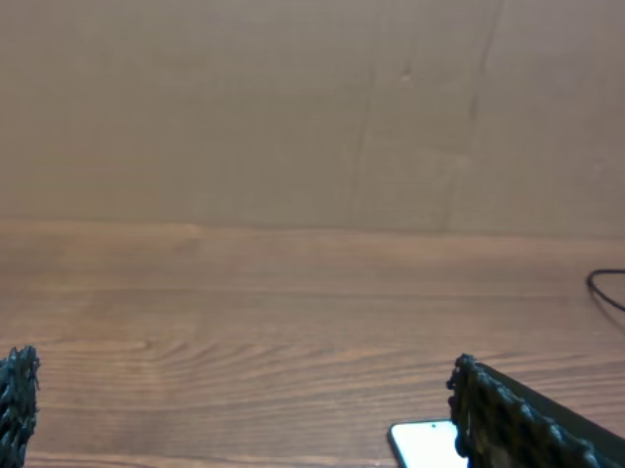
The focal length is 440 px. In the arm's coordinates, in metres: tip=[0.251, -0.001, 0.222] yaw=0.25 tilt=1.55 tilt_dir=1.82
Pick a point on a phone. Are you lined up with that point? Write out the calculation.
Phone: pixel (424, 440)
Spot straight below the gripper: below the image
Gap right in the image ≈ 0.148 m
Gap up in the image ≈ 0.155 m
Image right, in the arm's axes = (cos(yaw), sin(yaw)) = (cos(0.25), sin(0.25)) = (0.969, 0.247)
Image up, in the arm's axes = (-sin(yaw), cos(yaw)) = (-0.247, 0.969)
Move = gap right * image right + gap up * image up = 0.148 * (0.969, 0.247) + 0.155 * (-0.247, 0.969) = (0.105, 0.187) m
Goal = tip + move = (0.251, -0.001) + (0.105, 0.187) = (0.356, 0.186) m
Distance to move = sqrt(0.105^2 + 0.187^2) = 0.214 m
Lined up (within 0.02 m)? 0.214 >= 0.02, so no
